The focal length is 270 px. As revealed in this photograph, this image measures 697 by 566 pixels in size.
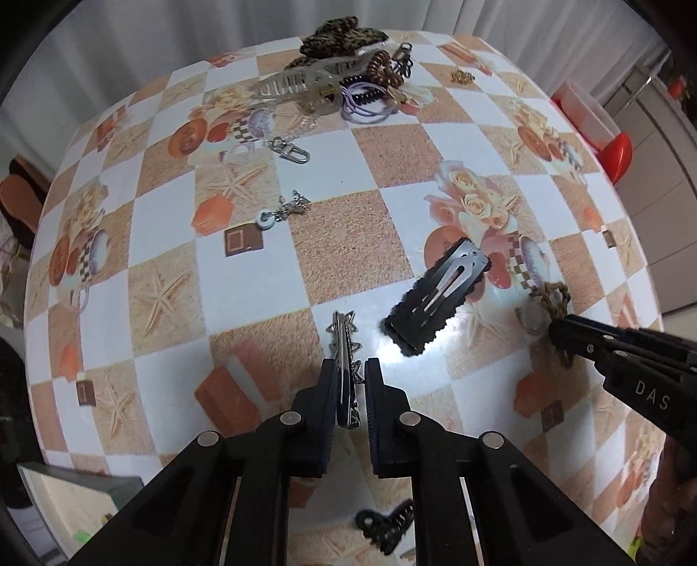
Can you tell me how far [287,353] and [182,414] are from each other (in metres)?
0.079

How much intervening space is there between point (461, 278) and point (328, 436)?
4.70 inches

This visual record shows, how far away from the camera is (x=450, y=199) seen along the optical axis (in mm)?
175

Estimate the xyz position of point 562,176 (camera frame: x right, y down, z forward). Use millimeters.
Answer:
(226, -130, 200)

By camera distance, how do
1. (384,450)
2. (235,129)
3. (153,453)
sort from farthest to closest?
(235,129) → (153,453) → (384,450)

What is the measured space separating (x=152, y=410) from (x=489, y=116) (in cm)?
39.1

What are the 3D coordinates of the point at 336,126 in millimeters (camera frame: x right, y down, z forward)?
(-12, -139, 186)

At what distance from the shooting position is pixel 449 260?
0.155 m

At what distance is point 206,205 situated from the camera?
161mm

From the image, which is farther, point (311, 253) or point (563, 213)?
point (563, 213)

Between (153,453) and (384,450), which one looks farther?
(153,453)

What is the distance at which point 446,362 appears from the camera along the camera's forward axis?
0.147 metres

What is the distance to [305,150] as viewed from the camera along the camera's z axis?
0.574 feet

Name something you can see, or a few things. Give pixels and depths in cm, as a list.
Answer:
- bench (183,218): 15.8 cm
- black scalloped snap clip (438,301): 14.8 cm
- silver star hair clip (344,344): 14.1 cm

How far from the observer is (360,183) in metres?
0.172

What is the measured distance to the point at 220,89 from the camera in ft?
0.649

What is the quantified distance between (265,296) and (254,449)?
0.100 m

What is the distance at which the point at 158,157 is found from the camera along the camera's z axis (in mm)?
171
